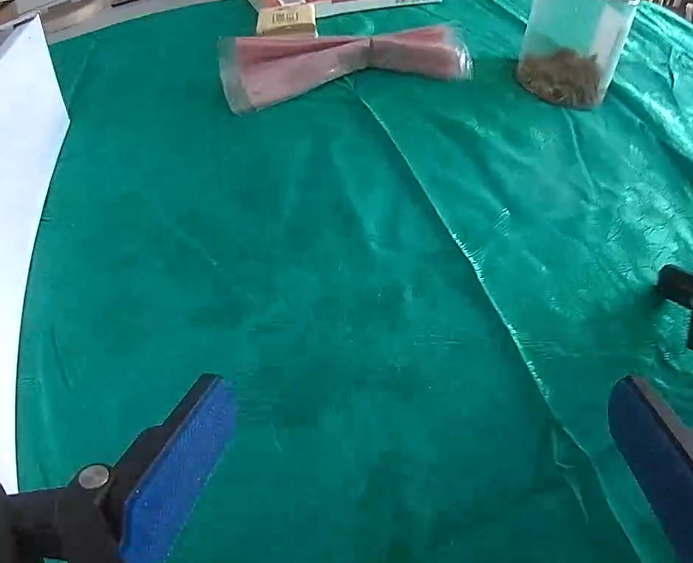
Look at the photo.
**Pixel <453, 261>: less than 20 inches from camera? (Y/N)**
Y

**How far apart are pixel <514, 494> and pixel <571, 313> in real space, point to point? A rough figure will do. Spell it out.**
Four inches

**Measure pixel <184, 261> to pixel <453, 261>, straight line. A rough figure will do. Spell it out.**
Six inches

